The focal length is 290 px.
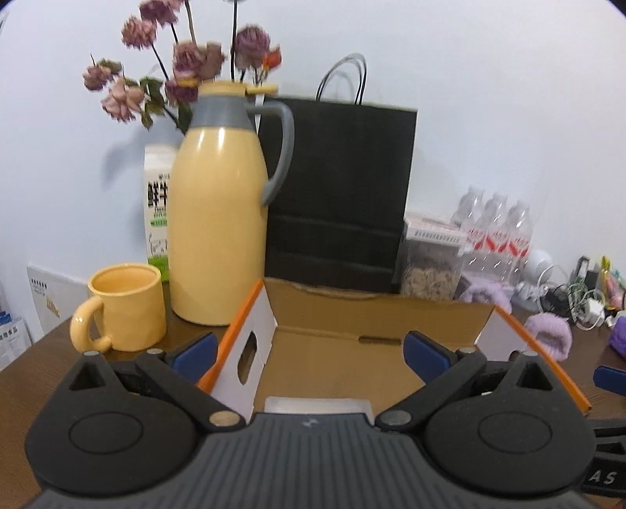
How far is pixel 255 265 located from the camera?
1.230 feet

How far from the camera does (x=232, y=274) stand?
35.0cm

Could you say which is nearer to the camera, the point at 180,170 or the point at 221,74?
the point at 180,170

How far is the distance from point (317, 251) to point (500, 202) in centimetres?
38.9

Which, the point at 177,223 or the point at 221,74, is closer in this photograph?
the point at 177,223

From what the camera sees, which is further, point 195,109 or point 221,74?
point 221,74

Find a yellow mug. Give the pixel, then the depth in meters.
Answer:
(125, 309), 0.263 meters

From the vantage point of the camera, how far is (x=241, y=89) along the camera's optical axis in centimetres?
30.2

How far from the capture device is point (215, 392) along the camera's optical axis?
0.590 ft

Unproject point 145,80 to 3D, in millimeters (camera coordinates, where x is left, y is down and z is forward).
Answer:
(288, -315, 375)

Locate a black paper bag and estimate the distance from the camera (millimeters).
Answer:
(340,188), 448 millimeters

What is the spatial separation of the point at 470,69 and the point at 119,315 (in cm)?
72.2

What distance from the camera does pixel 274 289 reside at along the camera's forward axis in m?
0.35

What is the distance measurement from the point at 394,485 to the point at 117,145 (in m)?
0.79

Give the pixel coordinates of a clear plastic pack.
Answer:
(317,405)

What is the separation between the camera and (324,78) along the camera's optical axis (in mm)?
484

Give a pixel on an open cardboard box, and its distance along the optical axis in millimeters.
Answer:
[375,301], 351 millimeters

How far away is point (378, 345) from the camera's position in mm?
362

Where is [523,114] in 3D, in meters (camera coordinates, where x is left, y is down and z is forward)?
(-0.462, -0.320, 0.451)

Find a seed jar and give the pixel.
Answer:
[430,269]

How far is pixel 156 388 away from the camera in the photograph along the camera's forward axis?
0.238 ft

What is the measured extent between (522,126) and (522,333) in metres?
0.47

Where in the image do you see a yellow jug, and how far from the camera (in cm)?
(219, 234), 32.9 cm
